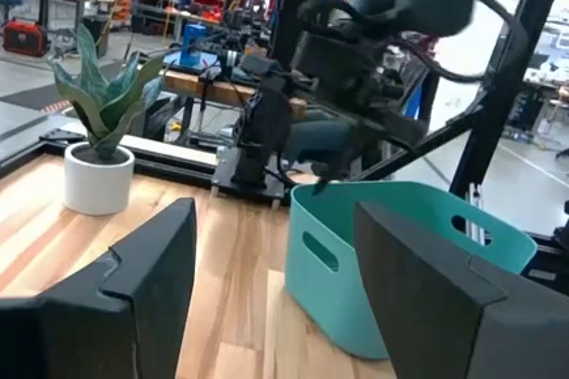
Hand cam up/down from the tool axis for the tub at (x=330, y=289): down
the tub at (x=330, y=289) lateral displacement from the jaws: 7.4 centimeters to the right
the tub at (x=330, y=289) depth estimate: 43.4 centimeters
